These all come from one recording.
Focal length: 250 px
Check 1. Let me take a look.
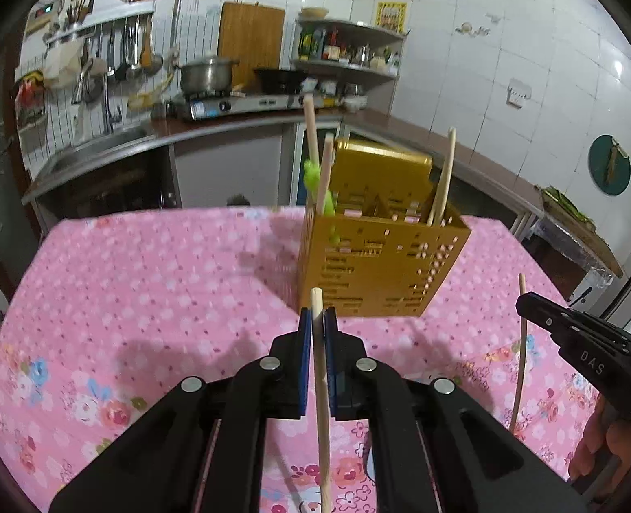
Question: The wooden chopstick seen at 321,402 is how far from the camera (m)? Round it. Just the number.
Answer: 0.10

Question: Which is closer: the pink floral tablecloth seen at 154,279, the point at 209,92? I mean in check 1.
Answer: pink floral tablecloth seen at 154,279

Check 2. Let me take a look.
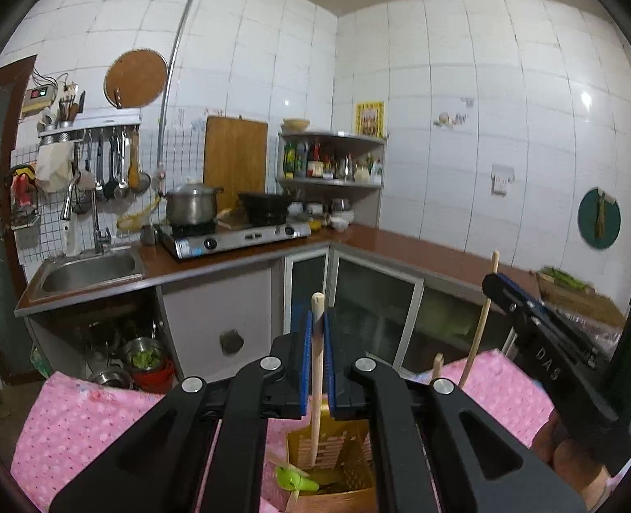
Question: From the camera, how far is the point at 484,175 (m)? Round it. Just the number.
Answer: 1.19

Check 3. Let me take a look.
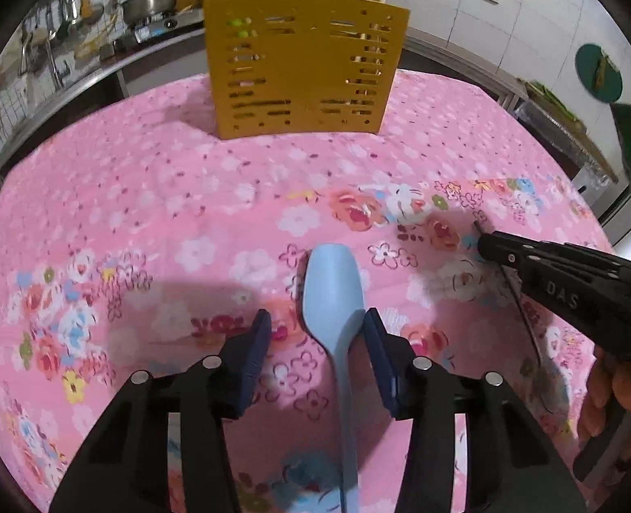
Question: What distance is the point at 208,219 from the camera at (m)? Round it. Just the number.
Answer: 0.15

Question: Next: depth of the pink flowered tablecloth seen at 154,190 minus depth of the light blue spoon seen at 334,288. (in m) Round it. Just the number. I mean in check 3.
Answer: 0.03

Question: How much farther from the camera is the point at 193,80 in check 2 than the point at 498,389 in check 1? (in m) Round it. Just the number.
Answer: 0.85

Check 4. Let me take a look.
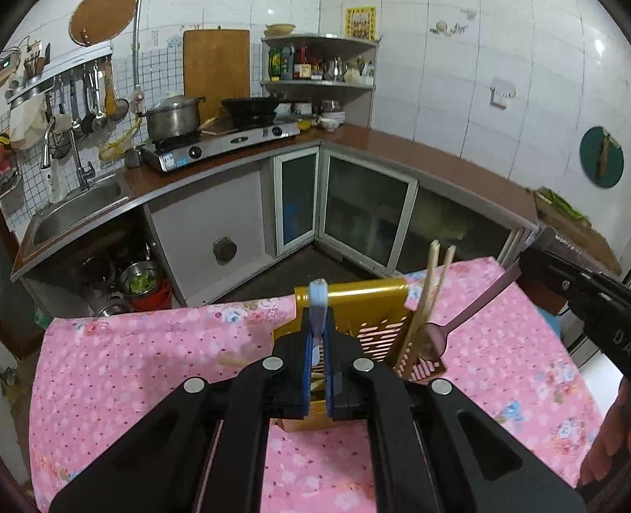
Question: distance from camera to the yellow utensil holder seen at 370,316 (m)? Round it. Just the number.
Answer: 0.24

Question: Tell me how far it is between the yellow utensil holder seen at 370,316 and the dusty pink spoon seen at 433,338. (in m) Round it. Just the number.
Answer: 0.07

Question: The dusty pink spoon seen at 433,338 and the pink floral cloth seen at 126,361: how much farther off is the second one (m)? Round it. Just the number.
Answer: 0.06

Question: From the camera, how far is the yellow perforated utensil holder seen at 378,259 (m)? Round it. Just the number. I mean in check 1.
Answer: 0.22

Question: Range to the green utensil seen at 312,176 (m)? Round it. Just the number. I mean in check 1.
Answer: 0.17

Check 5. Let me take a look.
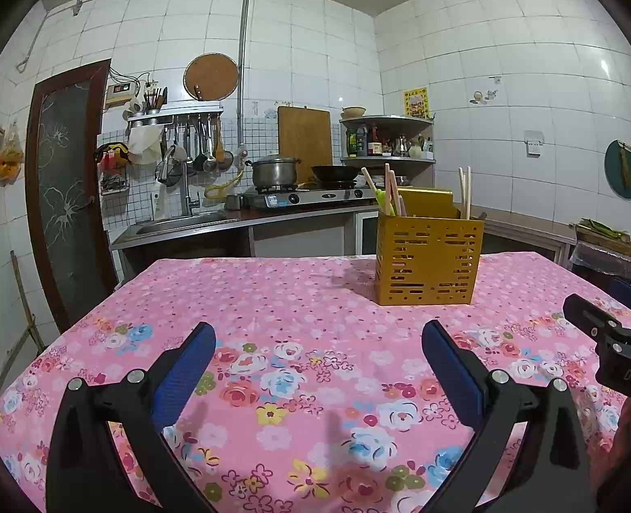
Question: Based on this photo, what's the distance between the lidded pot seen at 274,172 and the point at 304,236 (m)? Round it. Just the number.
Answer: 0.37

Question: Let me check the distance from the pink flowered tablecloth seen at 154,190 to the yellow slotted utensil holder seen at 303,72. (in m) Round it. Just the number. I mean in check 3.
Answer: 0.15

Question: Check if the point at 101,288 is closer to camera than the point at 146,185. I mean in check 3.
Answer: yes

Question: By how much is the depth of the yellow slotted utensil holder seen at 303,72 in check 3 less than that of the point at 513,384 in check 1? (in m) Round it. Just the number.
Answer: 0.06

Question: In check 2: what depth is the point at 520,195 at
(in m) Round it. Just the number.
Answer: 1.05

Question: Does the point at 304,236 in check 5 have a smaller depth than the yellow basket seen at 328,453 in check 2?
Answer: no

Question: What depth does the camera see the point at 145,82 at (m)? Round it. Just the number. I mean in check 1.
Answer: 0.83

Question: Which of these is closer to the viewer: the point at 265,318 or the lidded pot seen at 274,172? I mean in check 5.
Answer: point at 265,318

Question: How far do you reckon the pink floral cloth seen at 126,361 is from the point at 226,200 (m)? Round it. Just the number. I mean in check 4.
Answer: 0.88

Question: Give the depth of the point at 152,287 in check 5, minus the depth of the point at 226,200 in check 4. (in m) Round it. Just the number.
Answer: -0.65

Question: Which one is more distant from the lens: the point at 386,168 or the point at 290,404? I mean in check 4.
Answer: point at 386,168

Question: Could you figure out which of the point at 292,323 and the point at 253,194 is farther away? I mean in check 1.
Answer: point at 253,194

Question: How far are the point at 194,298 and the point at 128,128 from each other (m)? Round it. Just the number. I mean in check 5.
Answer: 1.35

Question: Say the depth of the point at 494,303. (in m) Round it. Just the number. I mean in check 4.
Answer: 0.41

